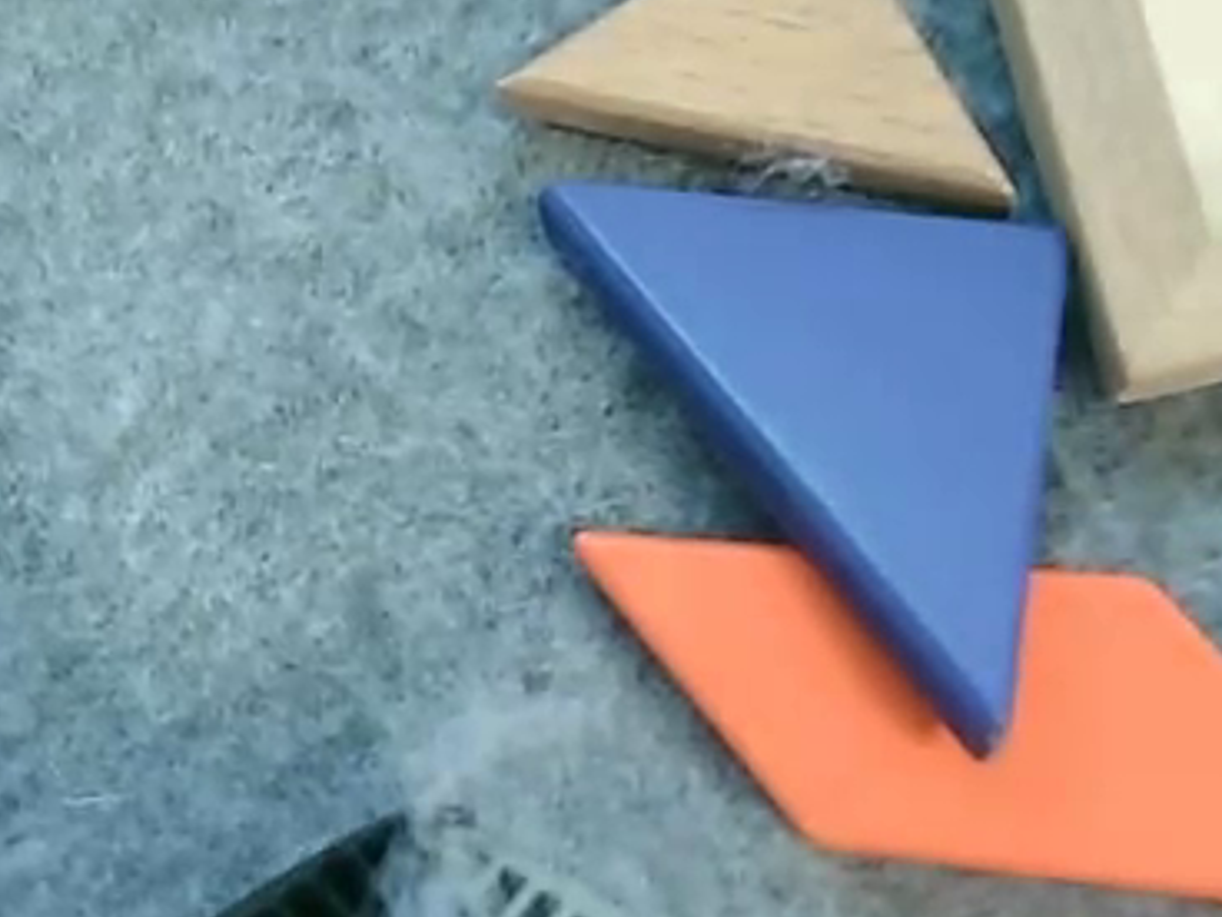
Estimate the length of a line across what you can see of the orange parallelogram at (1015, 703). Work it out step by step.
Actual size ≈ 2.5 cm
Edges: (994, 873), (1033, 569)
Size in the image = sqrt((1033 - 994)^2 + (873 - 569)^2) = 306 px
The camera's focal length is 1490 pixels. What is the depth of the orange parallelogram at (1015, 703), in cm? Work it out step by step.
Depth = focal length * actual size / size in the image = 1490 * 2.5 / 306 = 12.2 cm
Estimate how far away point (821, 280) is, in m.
0.129
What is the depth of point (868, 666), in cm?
12.4
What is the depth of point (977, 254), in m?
0.128
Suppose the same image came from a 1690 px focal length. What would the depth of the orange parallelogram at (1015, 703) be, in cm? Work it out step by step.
Depth = focal length * actual size / size in the image = 1690 * 2.5 / 306 = 13.8 cm
